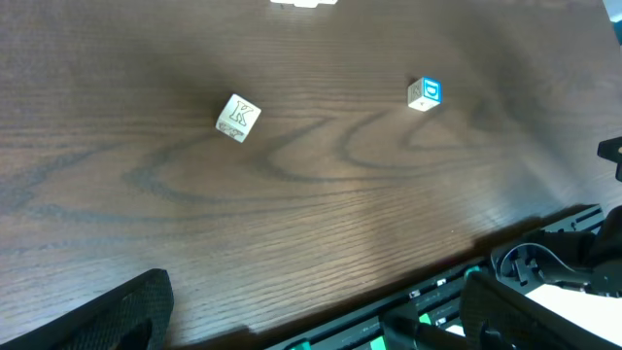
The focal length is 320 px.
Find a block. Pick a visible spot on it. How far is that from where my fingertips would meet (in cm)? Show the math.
Where the fingertips would meet: pixel (310, 287), depth ≈ 9.5 cm
Block: pixel (238, 117), depth ≈ 29.6 cm
Forward = object depth − fingertip depth = 29.6 − 9.5 = 20.1 cm
Right of the fingertips ≈ -7.0 cm
Down from the fingertips ≈ -8.8 cm
Straight-line distance = √(forward² + right² + down²) = √(20.1² + (-7.0)² + (-8.8)²) = 23.0 cm
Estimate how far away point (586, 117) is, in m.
0.59
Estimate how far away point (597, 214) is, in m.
0.51
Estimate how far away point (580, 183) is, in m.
0.54
